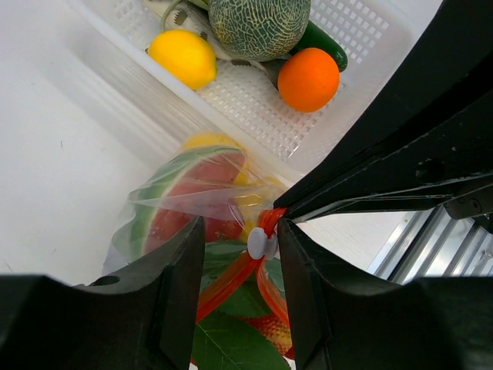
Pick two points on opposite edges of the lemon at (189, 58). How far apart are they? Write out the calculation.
Real size ~ 8.0 cm
Opposite edges: (159, 34), (214, 78)
Size in the image = sqrt((214 - 159)**2 + (78 - 34)**2) = 70 px
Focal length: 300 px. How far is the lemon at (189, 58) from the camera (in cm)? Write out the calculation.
Distance = focal length * real size / size in the image = 300 * 8.0 / 70 = 34.3 cm
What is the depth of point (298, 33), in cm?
34.5
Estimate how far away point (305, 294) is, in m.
0.091
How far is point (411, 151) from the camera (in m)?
0.102
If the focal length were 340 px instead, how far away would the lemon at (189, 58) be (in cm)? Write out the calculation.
Distance = focal length * real size / size in the image = 340 * 8.0 / 70 = 38.9 cm
